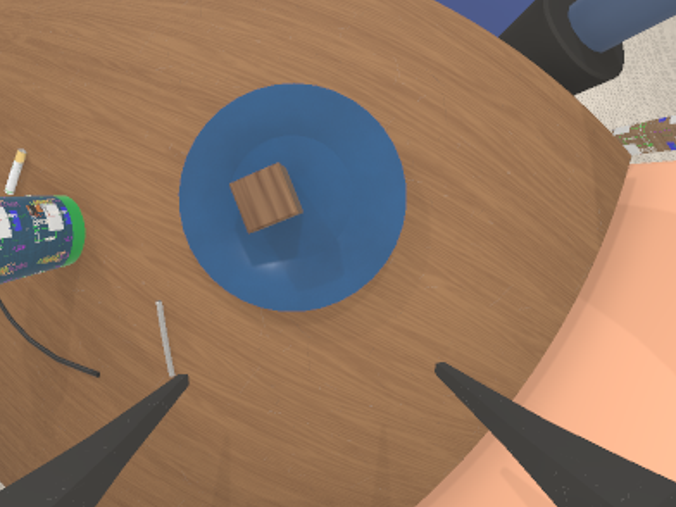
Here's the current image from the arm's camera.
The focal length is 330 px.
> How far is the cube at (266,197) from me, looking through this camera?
17.2 cm
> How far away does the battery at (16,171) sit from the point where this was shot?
19.1 cm
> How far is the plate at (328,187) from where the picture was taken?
20.1 cm
